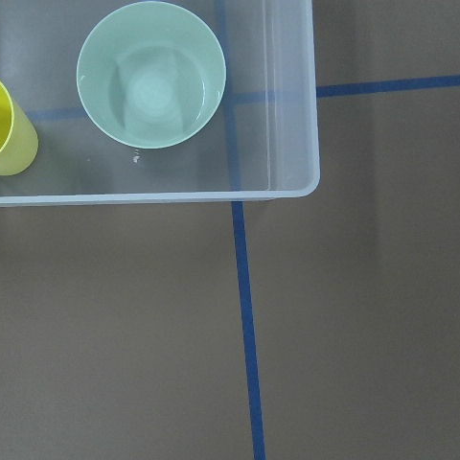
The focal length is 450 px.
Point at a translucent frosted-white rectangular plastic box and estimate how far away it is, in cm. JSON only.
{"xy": [255, 152], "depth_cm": 40.0}
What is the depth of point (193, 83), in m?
0.401
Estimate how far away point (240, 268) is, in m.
0.396
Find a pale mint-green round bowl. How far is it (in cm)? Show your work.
Pixel: (150, 76)
Endpoints: (98, 127), (203, 22)
Size in the image = √((203 - 98)² + (127 - 22)²) = 148 px
Real size ≈ 12.1 cm
Distance = focal length · real size / size in the image = 450 · 12.1 / 148 = 36.8 cm
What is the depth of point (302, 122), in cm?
32.1
